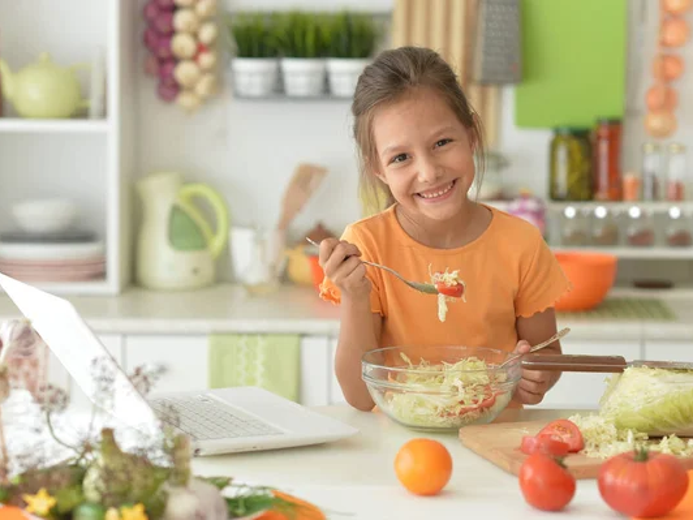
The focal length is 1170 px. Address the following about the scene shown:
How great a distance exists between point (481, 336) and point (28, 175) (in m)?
1.90

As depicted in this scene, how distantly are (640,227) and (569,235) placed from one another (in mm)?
195

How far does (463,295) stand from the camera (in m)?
1.87

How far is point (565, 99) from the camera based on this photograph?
10.7ft

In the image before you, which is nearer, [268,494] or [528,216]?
[268,494]

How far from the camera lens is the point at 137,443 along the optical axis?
106cm

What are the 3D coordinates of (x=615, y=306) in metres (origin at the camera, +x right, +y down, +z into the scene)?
(0.68, 0.12, 2.96)

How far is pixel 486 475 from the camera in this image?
4.63ft

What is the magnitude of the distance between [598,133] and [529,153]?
21 centimetres

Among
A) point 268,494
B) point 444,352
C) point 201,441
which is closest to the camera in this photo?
point 268,494

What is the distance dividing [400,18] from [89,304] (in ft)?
3.74

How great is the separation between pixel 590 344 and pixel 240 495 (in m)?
1.73

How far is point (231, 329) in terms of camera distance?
2.78 meters

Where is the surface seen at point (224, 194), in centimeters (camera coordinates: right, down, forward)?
(-36, -19, 343)

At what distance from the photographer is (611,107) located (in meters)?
3.25

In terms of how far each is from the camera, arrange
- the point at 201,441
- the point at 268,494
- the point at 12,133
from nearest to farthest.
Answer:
the point at 268,494
the point at 201,441
the point at 12,133

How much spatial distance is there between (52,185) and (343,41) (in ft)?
3.13

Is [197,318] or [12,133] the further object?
[12,133]

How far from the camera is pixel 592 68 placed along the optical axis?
10.6 feet

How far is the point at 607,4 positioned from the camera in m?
3.22

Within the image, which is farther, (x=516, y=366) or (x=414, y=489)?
(x=516, y=366)

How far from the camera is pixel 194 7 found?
3266 millimetres

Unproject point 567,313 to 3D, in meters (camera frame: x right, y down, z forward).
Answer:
(0.54, 0.13, 2.86)
